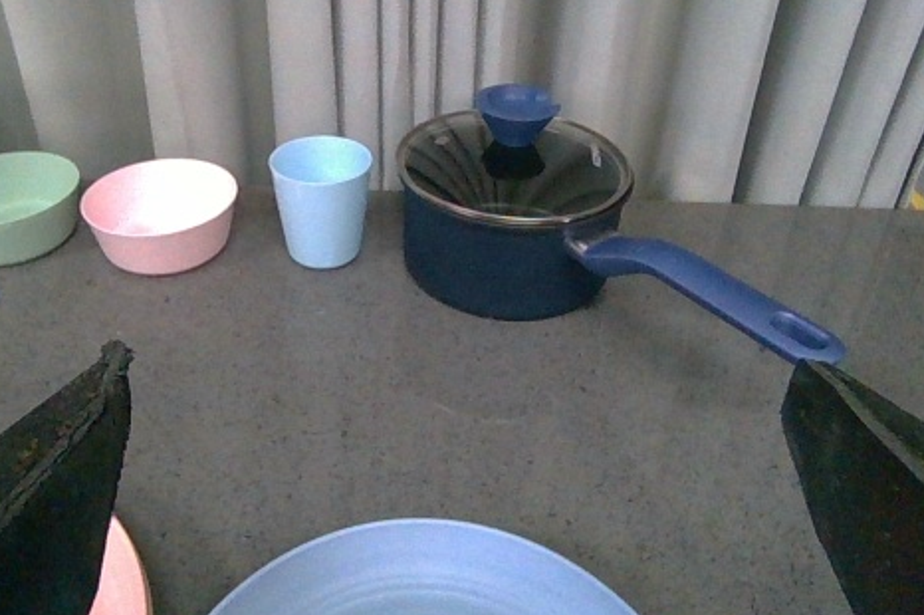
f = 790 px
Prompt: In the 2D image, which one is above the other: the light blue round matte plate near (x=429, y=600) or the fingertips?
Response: the fingertips

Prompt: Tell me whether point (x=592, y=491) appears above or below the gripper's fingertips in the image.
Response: below

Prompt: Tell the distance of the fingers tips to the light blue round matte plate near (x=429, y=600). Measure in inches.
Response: 12.0 in

